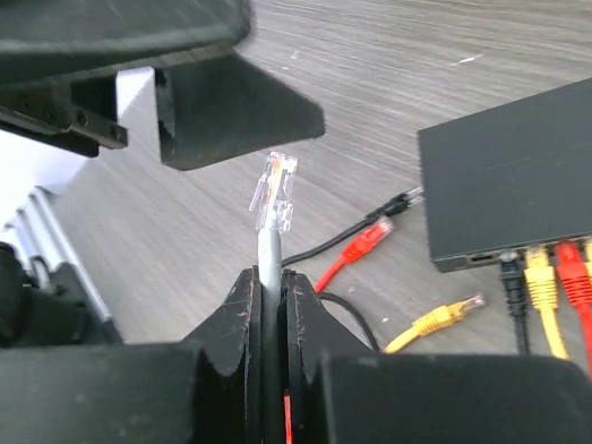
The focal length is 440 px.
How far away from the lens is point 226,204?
1.396 ft

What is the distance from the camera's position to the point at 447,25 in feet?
1.239

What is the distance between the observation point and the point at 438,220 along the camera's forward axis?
279 millimetres

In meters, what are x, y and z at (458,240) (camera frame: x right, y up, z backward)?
(0.097, -0.011, -0.266)

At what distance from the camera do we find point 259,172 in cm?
42.1

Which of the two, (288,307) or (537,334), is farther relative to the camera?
(537,334)

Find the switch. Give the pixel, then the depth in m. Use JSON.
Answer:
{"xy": [546, 198], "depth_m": 0.250}

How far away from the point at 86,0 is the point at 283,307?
0.291 feet

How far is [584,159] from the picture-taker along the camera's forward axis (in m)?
0.249

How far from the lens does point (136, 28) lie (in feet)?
0.336

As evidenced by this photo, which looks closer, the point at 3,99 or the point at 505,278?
the point at 3,99

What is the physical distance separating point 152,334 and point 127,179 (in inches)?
8.69

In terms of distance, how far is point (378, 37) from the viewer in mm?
415

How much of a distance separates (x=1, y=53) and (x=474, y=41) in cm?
34.6

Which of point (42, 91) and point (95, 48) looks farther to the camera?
point (42, 91)

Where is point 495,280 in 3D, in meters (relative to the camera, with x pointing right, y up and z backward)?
(0.121, -0.036, -0.270)

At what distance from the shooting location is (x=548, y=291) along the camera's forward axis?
0.779ft
